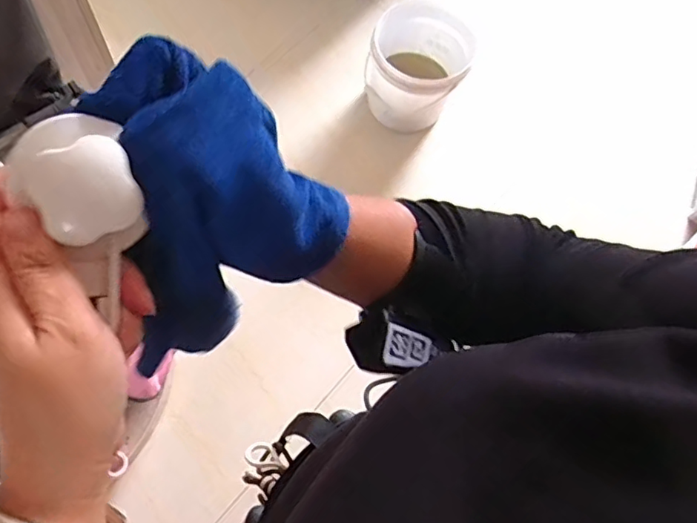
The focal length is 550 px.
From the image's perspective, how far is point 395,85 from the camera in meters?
1.338

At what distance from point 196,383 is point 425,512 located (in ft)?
3.812

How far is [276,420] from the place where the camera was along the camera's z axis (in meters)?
1.322

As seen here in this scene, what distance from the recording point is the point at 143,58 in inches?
8.71

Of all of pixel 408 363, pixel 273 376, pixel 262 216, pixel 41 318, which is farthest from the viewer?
pixel 273 376

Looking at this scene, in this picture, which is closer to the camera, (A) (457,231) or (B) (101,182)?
(B) (101,182)

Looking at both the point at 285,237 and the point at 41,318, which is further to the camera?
the point at 285,237

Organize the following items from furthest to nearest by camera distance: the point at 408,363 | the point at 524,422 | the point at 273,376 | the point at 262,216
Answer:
1. the point at 273,376
2. the point at 408,363
3. the point at 262,216
4. the point at 524,422

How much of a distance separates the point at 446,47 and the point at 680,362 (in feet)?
4.342

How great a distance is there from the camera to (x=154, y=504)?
121.6 cm

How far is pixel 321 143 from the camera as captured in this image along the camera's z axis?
1.575 meters

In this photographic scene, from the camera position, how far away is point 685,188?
1.445m

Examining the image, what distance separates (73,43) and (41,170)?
75.9cm

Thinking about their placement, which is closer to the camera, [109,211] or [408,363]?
[109,211]

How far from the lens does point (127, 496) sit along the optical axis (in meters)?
1.200

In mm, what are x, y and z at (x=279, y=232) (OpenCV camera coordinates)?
(-35, -14, 270)

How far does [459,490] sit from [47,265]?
0.185 m

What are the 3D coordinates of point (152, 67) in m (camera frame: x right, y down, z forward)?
(-0.083, -0.081, 0.224)

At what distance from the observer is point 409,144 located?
5.033 ft

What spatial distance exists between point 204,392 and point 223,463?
17.1 centimetres

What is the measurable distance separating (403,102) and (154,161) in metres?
1.223

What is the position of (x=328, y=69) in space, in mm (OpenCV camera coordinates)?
(-62, -538, 1550)

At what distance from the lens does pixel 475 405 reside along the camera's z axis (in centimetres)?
24.6
